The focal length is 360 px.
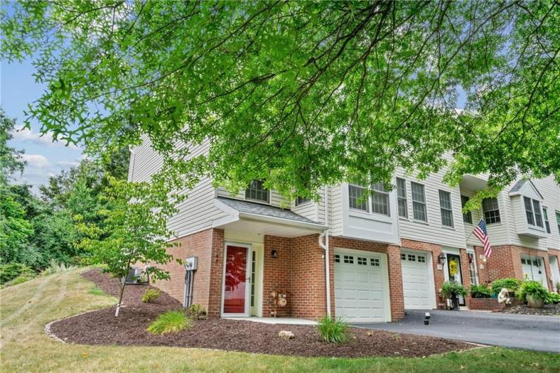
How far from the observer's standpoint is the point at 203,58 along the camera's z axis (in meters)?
3.00

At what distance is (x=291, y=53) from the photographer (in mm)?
3213

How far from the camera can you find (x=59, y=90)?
2.63m

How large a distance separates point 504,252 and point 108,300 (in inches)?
699

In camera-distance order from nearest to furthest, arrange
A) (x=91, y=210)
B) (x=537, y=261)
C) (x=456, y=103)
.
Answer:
(x=456, y=103) → (x=537, y=261) → (x=91, y=210)

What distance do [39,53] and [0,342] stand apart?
625 centimetres

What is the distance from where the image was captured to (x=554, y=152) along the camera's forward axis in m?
7.62

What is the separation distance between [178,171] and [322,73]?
3.08 metres

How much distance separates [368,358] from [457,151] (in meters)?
4.66

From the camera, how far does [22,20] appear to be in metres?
3.54

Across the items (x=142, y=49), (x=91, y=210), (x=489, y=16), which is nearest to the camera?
(x=142, y=49)

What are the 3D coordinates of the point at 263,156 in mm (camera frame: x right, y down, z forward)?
(-267, -482, 5852)

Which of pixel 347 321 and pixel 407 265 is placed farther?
pixel 407 265

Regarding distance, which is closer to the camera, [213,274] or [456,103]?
[456,103]

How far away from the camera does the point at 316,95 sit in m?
5.80

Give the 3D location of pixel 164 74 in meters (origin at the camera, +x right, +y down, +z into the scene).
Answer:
(-0.99, -0.96, 3.12)

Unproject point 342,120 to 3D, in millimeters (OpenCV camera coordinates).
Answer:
(1117, -1180, 6512)

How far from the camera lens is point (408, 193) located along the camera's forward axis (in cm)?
1482

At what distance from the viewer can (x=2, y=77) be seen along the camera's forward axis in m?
4.12

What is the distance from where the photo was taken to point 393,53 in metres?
5.79

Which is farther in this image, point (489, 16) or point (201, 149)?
point (201, 149)

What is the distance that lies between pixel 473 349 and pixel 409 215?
8081 mm

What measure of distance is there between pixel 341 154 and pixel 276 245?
19.2 ft
